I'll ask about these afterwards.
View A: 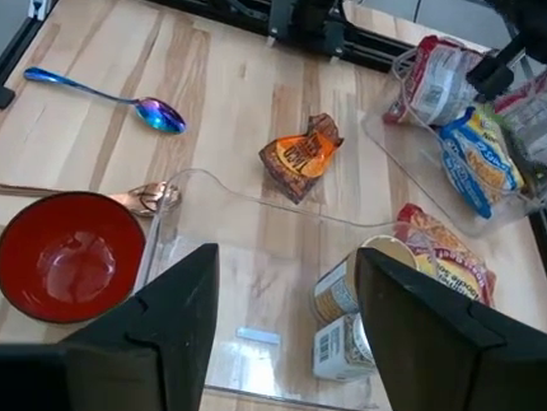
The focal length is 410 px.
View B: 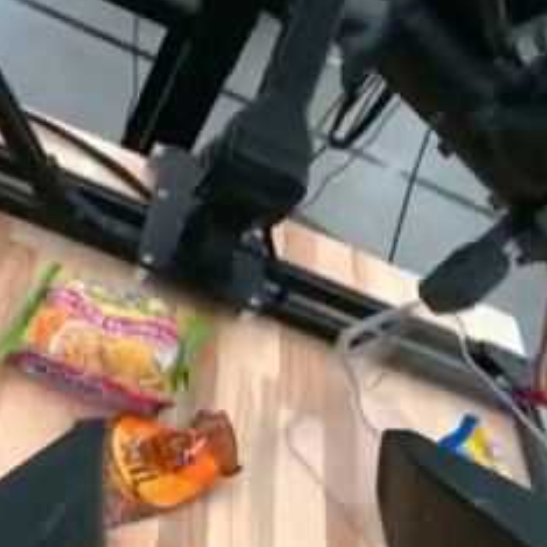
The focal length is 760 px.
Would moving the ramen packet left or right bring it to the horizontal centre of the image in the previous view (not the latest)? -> Left.
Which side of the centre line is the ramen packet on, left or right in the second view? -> Left.
